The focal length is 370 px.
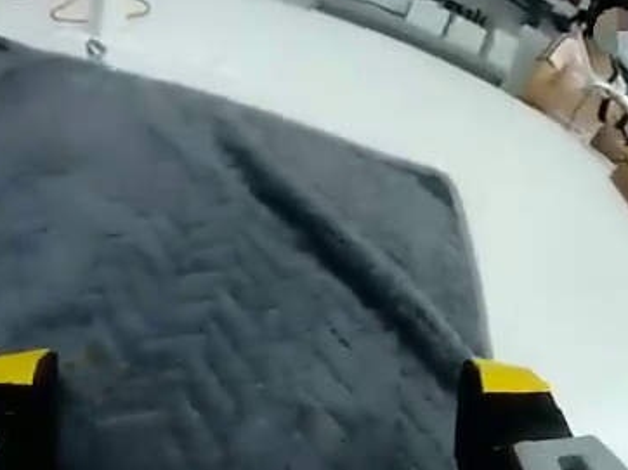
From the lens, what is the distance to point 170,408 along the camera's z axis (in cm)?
12.4

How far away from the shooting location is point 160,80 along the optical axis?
0.291m

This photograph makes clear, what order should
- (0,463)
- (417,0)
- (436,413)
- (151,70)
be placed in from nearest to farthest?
1. (0,463)
2. (436,413)
3. (151,70)
4. (417,0)

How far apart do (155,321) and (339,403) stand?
0.290ft

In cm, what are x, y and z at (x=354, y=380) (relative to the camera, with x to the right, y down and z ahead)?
(2.1, 6.7, 16.1)

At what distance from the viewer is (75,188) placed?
7.03 inches

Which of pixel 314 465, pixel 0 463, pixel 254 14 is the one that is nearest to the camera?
pixel 0 463

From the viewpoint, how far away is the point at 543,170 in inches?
19.61

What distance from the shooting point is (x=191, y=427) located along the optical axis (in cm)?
12.2

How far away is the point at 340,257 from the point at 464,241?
116mm

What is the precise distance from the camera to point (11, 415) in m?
0.058

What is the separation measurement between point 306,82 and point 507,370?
0.381 metres

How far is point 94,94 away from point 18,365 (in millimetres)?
249

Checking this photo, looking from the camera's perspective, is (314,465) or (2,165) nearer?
(314,465)

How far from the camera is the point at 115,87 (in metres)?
0.261

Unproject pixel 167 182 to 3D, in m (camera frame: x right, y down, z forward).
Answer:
(-0.089, -0.031, 0.209)

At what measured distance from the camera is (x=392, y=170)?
30.0cm

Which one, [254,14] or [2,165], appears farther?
[254,14]

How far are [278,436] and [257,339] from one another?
4.6 cm

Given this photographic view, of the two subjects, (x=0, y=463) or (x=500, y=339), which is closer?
(x=0, y=463)

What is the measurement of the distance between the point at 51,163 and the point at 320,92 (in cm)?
29.5

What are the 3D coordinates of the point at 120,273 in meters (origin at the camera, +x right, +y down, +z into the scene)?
(-0.090, 0.020, 0.156)

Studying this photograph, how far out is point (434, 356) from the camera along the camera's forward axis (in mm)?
180
